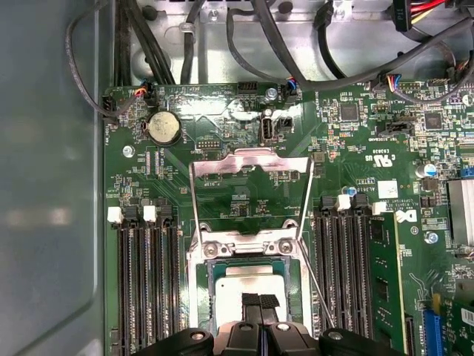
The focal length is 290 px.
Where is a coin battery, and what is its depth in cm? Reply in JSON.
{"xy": [164, 128], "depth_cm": 18.5}
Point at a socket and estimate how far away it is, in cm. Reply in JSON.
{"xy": [302, 290], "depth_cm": 18.4}
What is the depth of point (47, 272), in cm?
13.0
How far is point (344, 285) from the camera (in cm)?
18.4
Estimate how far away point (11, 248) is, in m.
0.109
